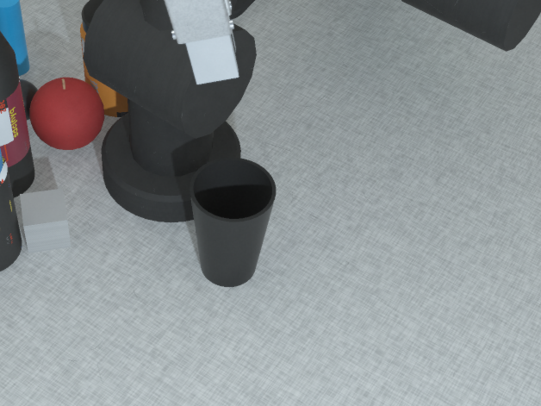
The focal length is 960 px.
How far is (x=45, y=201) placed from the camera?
805 millimetres

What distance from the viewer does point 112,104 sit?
909 mm

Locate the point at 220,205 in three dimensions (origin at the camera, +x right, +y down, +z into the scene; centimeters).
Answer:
(-4.2, 0.2, 79.9)

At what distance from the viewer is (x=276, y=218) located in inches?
33.81

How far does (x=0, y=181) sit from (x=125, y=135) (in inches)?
6.28

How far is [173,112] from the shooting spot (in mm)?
739

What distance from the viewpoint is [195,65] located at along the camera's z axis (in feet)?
1.591

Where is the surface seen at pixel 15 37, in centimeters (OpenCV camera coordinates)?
(-24.7, -16.0, 92.3)

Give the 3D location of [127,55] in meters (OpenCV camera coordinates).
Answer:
(-0.112, -0.115, 0.743)

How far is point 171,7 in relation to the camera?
43.2cm

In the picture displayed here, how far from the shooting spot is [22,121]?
809mm

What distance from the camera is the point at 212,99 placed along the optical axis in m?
0.764

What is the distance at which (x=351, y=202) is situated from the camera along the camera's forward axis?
0.878 m

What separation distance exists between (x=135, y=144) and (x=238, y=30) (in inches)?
5.89
